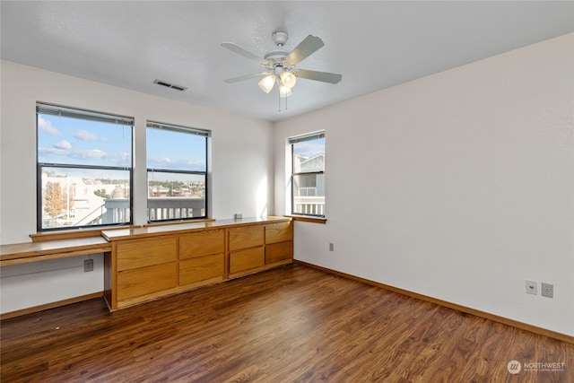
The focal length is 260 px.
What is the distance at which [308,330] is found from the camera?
2.34m

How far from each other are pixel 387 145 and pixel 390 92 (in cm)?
67

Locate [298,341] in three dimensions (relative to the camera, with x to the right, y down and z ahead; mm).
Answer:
(94, 1261, 2178)

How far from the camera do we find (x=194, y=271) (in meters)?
3.31

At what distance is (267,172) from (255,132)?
0.78 m

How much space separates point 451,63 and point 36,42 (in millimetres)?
3920

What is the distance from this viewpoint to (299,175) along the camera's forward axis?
15.4 ft

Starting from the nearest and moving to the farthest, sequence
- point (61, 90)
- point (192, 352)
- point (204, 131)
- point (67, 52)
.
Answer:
point (192, 352) → point (67, 52) → point (61, 90) → point (204, 131)

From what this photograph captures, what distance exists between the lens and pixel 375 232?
3.46 m

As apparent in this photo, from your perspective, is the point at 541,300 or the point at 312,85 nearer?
the point at 541,300

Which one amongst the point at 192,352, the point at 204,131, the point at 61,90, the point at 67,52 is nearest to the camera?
the point at 192,352

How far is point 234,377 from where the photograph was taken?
5.75 feet

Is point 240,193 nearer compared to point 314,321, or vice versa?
point 314,321

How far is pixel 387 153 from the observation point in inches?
131

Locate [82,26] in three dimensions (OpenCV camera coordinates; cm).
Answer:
(-162, -131, 205)

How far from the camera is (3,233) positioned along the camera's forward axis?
8.43 ft

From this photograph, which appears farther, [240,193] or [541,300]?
[240,193]

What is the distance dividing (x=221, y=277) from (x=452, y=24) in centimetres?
368

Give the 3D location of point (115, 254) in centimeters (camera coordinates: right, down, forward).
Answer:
(-180, 66, 271)

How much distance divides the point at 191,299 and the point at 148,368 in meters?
1.20

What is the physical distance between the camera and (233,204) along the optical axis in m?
4.42

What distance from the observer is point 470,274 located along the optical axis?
8.79ft

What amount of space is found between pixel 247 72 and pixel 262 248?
2518 mm
